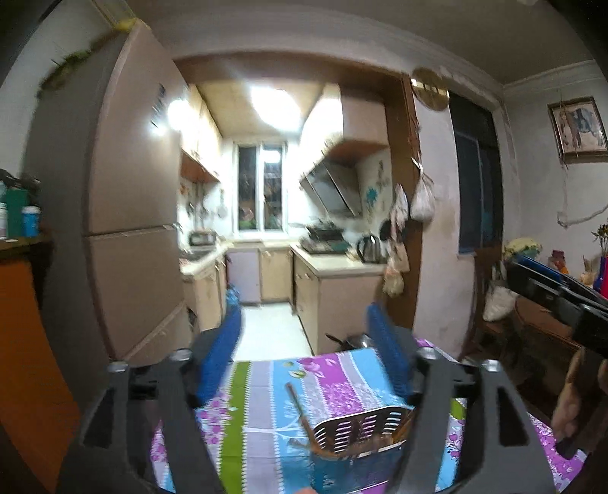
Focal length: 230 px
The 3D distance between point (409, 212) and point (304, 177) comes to 1.74 metres.
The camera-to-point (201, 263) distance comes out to 1.71 metres.
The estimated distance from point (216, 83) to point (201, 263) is 1.57 metres.
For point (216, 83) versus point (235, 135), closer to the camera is point (216, 83).
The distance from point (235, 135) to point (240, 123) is 0.44 metres.
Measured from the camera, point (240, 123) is 2.54 metres away.
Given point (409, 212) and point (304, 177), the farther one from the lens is point (304, 177).
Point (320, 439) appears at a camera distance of 0.25 metres.
